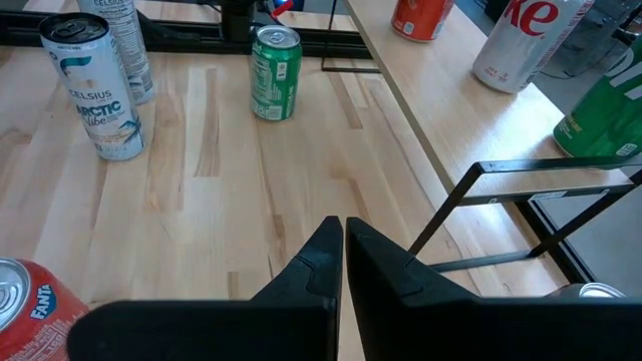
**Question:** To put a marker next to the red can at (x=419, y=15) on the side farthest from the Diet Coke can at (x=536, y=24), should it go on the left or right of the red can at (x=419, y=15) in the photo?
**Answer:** Left.

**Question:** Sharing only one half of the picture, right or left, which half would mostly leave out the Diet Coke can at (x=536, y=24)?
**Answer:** Left.

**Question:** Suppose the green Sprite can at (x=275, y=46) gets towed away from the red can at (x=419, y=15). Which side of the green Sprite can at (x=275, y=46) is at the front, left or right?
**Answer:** Left.

